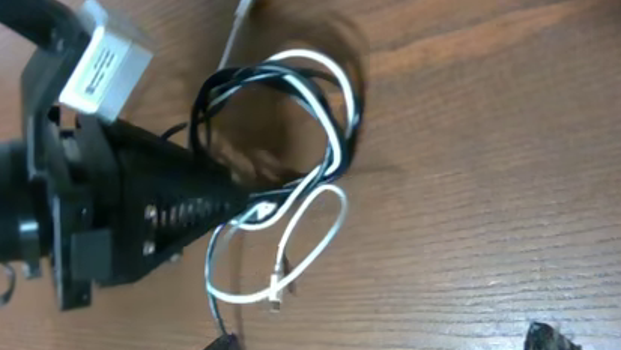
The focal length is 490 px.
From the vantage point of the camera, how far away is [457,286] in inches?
10.12

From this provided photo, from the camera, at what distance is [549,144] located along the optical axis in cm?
22.8

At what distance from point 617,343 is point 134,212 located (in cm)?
23.6

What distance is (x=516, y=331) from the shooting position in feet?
0.777

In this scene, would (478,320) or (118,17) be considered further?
(478,320)

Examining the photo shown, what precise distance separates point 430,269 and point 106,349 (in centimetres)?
34.5

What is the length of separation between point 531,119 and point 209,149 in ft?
0.769

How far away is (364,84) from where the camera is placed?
11.62 inches

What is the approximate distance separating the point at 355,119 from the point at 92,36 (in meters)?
0.144

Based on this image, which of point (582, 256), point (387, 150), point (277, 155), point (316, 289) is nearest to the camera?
point (582, 256)

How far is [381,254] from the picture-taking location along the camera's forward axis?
287 mm

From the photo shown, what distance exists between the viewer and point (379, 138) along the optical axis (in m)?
0.289

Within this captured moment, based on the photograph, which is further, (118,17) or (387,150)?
(387,150)

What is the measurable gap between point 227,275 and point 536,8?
27.0cm

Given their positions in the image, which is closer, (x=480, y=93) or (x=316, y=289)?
(x=480, y=93)

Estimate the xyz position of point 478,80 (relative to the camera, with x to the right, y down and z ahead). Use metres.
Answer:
(0.089, -0.050, 0.251)

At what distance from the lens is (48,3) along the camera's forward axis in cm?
22.7

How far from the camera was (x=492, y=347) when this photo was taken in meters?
0.244

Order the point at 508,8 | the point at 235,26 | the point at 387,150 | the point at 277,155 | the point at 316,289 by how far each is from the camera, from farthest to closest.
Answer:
the point at 235,26, the point at 277,155, the point at 316,289, the point at 387,150, the point at 508,8

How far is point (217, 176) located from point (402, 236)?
11.2 centimetres

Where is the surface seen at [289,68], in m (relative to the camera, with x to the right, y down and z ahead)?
(-0.011, -0.064, 0.304)

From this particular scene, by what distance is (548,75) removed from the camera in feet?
0.752

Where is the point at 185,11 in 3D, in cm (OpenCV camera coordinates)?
(-9.4, -12.6, 39.8)
